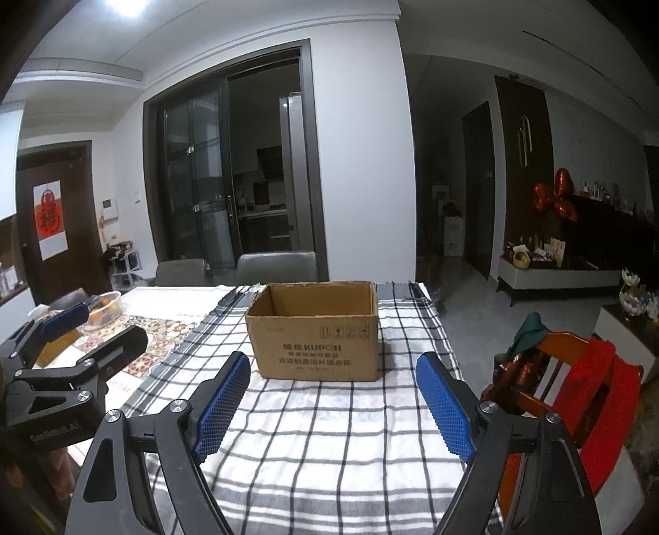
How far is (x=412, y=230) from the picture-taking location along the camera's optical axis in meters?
1.550

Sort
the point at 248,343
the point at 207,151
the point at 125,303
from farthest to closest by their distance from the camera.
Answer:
1. the point at 207,151
2. the point at 125,303
3. the point at 248,343

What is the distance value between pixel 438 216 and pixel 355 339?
3.582 meters

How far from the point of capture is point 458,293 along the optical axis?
235.7cm

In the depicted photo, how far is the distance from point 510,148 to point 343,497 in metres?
2.785

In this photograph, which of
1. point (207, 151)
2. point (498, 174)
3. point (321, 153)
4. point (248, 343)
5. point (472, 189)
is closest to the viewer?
point (248, 343)

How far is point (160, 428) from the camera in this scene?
6.1 cm

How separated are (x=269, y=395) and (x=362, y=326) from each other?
0.734 ft

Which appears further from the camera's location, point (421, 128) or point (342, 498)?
point (421, 128)

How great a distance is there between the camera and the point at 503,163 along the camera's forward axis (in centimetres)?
190.0

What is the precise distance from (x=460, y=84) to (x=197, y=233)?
3.277 metres

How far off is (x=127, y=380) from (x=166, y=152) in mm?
2027

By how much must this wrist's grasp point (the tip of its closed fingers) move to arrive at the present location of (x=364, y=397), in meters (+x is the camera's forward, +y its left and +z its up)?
(0.293, -0.054, -0.169)

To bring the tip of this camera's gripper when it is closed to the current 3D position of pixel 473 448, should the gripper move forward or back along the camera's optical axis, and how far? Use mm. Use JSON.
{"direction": "back", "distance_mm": 67}

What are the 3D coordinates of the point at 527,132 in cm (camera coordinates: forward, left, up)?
(158.9, -189.2, 146.8)

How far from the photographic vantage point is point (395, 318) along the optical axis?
67.3 cm

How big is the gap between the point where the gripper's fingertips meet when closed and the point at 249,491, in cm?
30.3

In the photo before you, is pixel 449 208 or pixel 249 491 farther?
pixel 449 208

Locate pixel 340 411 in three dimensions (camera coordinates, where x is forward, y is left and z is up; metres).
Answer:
(0.396, -0.012, -0.219)

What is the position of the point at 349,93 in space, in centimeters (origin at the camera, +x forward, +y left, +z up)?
(125.6, -10.2, 118.5)

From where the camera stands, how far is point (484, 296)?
223.0cm

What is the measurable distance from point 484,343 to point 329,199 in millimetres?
1484

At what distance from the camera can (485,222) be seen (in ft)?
8.595

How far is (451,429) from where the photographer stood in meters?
0.081

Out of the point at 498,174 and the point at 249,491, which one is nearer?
the point at 249,491

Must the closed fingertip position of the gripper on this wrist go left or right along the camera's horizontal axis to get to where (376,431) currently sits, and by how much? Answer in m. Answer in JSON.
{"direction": "right", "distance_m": 0.067}

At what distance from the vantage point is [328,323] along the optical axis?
16.17 inches
